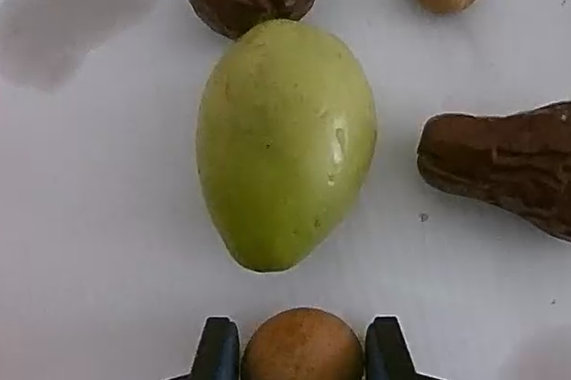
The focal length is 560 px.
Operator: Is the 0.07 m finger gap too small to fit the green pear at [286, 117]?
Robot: No
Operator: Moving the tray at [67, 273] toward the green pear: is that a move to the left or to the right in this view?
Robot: Right
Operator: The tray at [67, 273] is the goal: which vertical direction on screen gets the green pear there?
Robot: Down
